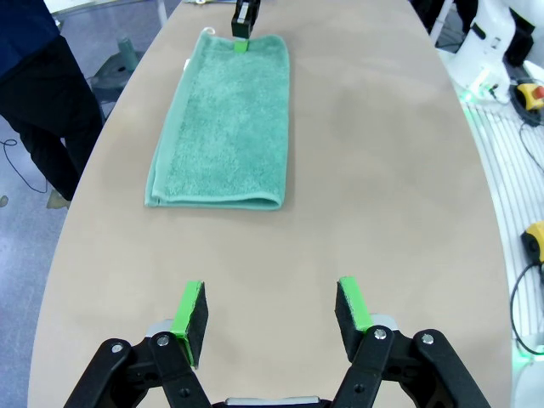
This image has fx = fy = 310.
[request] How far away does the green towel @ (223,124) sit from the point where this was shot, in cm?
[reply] 41.8 centimeters.
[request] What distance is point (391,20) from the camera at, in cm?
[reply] 59.5 centimeters.
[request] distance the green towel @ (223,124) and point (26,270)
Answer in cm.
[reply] 144.0 centimeters.
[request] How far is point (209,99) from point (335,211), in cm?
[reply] 25.3 centimeters.
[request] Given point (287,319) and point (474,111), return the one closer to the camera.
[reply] Point (287,319).
